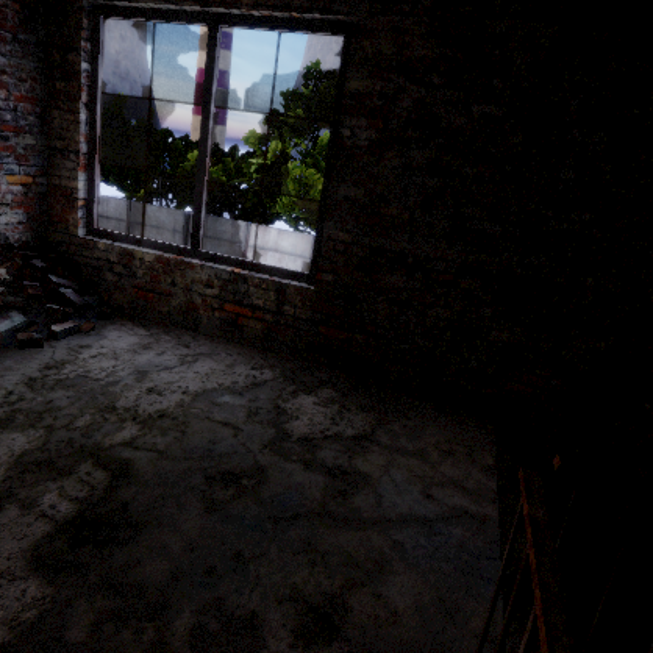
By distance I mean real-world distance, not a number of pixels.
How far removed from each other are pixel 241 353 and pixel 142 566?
2.52 meters

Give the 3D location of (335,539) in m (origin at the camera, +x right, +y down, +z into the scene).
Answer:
(0.04, 1.05, 2.55)

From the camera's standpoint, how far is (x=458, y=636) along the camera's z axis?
2.14 metres

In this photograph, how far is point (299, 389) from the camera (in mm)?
4082

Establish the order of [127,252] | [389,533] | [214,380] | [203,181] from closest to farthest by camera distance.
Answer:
[389,533] < [214,380] < [203,181] < [127,252]

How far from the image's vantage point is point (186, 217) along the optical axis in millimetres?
20954

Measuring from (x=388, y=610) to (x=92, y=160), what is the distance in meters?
4.74

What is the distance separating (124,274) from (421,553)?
388 centimetres

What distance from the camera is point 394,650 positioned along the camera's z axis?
2.03 meters

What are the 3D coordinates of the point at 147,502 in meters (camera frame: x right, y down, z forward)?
(-0.92, 0.89, 2.57)

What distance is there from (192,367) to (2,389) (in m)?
1.35

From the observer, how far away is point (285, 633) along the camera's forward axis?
6.62 feet

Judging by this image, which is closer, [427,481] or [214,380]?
[427,481]

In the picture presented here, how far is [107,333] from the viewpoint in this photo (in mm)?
4555

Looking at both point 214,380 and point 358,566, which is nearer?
point 358,566

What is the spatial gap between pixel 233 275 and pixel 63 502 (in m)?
2.58

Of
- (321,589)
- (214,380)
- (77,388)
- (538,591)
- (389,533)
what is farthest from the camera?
(214,380)

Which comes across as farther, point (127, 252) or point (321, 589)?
point (127, 252)

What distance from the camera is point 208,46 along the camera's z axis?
4.27 m

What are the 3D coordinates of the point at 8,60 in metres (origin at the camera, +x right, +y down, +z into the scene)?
(-2.85, -2.38, 4.26)

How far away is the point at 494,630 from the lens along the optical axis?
2.20 meters

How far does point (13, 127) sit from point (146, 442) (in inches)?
135

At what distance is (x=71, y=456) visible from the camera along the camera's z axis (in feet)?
9.22
